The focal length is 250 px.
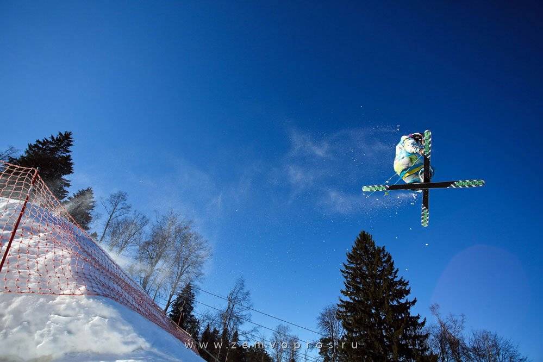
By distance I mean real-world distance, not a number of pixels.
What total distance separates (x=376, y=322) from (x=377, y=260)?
4.40 metres

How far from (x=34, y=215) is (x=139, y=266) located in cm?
1584

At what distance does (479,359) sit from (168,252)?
3555cm

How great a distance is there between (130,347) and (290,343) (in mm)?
30448

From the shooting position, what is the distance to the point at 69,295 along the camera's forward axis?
16.8ft

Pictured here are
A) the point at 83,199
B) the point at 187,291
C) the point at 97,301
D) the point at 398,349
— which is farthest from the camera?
the point at 83,199

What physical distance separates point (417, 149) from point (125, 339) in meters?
7.71

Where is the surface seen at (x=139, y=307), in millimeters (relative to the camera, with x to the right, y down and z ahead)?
(-4104, 3944, 7887)

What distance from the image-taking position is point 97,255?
908 cm

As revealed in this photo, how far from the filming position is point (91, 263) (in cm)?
714

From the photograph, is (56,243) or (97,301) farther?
(56,243)

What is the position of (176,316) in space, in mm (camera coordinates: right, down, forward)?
(-10237, 14536, 27312)

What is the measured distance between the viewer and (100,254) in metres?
9.62

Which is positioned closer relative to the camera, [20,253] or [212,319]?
[20,253]

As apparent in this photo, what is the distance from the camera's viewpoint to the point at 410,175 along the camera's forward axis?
702cm

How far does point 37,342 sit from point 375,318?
18.1m

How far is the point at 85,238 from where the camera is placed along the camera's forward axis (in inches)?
368

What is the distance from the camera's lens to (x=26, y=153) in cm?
2220

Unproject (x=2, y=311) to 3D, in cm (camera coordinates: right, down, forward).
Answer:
(-450, 218, 425)

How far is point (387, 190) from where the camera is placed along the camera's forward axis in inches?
296

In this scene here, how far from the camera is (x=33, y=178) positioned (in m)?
4.79

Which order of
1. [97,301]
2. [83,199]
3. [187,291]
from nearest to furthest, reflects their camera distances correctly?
[97,301] < [187,291] < [83,199]

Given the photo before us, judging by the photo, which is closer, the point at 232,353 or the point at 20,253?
the point at 20,253
